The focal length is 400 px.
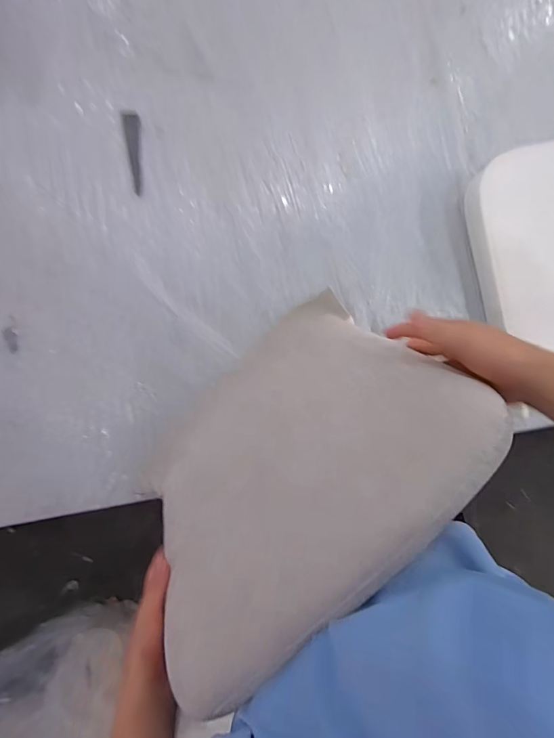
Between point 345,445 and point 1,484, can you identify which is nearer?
point 345,445

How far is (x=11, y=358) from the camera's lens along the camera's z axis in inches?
29.26

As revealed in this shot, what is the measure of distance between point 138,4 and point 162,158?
285mm

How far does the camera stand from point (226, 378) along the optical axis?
71.1cm

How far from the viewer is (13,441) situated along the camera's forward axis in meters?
0.729

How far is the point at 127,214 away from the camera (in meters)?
0.726

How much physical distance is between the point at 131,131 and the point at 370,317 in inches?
21.79

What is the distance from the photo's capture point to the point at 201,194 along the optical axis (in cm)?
72.3

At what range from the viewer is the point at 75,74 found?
741 millimetres

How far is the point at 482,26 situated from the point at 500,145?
217mm

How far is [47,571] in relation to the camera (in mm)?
1368

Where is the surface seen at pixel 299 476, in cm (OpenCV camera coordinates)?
(2.5, 12.0, 44.7)

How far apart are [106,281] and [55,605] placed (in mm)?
1269

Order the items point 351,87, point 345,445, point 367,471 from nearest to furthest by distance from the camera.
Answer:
point 367,471 < point 345,445 < point 351,87

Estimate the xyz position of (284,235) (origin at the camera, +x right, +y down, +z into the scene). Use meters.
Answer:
(0.014, -0.240, 0.720)

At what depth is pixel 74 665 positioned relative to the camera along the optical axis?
1098 mm

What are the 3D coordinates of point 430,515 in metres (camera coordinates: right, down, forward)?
(0.134, 0.128, 0.351)

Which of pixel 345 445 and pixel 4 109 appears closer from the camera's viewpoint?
pixel 345 445

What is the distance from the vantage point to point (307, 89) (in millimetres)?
699

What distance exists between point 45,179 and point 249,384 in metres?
0.524

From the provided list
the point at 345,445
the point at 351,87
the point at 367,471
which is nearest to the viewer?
the point at 367,471

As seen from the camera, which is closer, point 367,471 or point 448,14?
point 367,471

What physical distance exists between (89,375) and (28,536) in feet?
3.075
